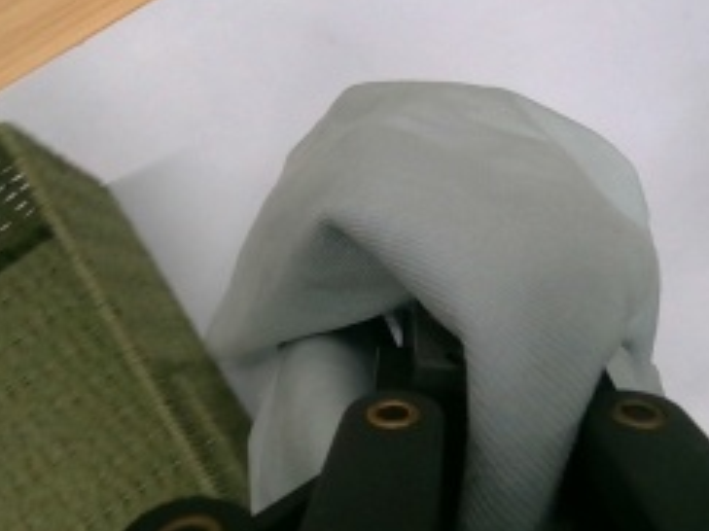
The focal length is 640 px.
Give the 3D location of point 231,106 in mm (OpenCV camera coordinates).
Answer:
(-85, -112, 457)

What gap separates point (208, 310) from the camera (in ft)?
1.436

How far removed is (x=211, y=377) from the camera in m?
0.409

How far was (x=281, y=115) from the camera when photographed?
45.5cm

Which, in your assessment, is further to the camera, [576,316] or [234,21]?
[234,21]

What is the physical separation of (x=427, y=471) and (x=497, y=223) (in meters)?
0.036

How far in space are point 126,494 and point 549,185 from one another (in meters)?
0.405

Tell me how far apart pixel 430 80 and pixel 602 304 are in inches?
15.78

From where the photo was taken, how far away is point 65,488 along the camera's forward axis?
421mm

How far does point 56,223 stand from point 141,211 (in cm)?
12.0

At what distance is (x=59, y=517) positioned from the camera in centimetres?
41.8

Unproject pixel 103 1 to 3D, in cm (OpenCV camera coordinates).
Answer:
(-17.9, -19.0, 47.7)

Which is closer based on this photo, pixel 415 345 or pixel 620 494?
pixel 620 494

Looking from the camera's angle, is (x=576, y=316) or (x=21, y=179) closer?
(x=576, y=316)

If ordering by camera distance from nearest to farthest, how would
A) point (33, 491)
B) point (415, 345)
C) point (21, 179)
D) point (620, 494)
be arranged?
1. point (620, 494)
2. point (415, 345)
3. point (21, 179)
4. point (33, 491)

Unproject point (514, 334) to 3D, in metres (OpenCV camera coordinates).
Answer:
(0.020, 0.008, 0.076)

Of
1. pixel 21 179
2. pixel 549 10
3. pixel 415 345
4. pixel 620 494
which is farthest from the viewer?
pixel 549 10

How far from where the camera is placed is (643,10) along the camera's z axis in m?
0.454

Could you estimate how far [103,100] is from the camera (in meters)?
0.462

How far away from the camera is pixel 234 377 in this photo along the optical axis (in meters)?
0.432

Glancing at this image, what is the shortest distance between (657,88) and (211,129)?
0.322 metres

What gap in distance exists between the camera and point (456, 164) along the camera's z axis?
94mm

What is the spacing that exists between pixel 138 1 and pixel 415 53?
7.99 inches
